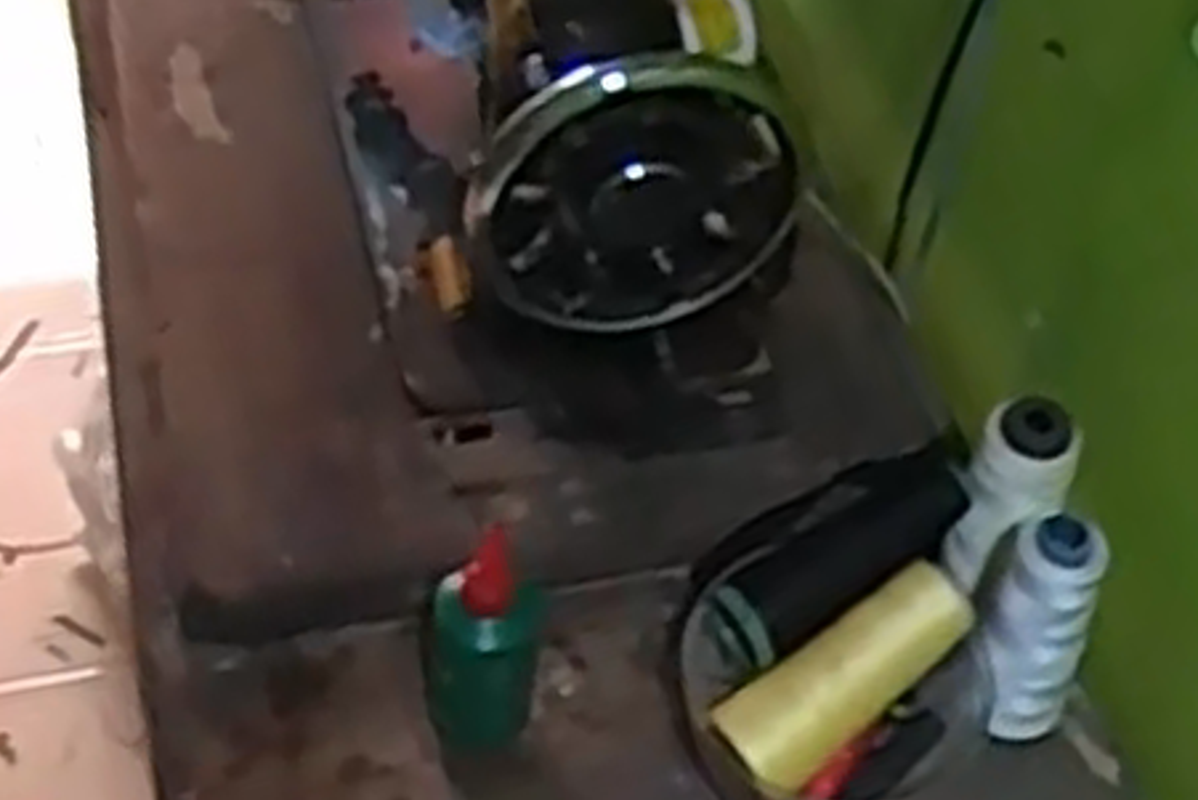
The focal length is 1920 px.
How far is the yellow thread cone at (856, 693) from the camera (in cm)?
76.0
